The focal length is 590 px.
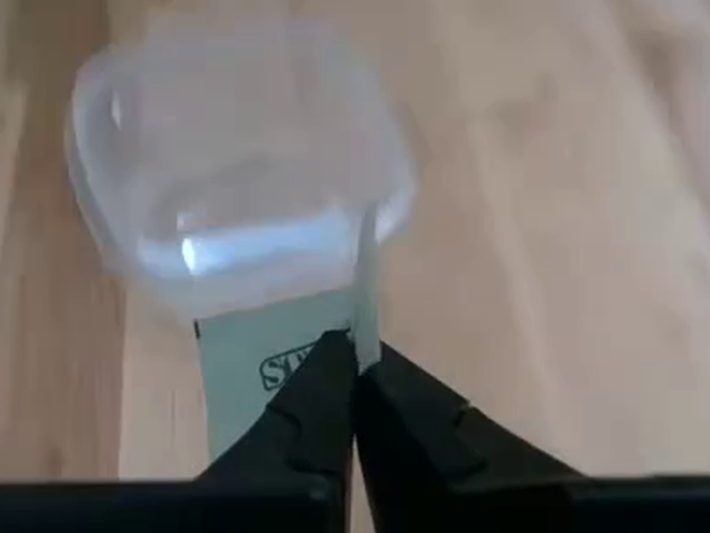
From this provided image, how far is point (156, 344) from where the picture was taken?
185 mm

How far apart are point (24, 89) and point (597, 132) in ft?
0.79

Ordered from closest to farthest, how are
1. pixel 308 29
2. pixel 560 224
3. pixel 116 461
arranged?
pixel 116 461
pixel 560 224
pixel 308 29

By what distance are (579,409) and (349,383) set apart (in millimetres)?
138

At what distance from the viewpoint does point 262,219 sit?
0.693 ft

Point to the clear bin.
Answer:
[239,156]

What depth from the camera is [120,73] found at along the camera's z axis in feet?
0.56

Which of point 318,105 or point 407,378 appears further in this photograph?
point 318,105

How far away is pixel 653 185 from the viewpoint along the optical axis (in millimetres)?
247

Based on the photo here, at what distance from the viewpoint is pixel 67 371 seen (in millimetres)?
177

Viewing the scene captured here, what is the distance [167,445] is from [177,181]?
0.314 feet

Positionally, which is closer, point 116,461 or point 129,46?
point 116,461

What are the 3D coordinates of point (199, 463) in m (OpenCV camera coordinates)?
(-0.046, 0.058, 0.171)

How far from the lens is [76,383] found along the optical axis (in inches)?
6.91

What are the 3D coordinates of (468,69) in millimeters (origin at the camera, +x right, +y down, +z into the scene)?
(50, -88, 264)

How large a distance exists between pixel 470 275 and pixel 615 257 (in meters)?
0.06

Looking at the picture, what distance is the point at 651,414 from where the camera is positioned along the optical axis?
199mm

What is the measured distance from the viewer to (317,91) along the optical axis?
24.6 centimetres
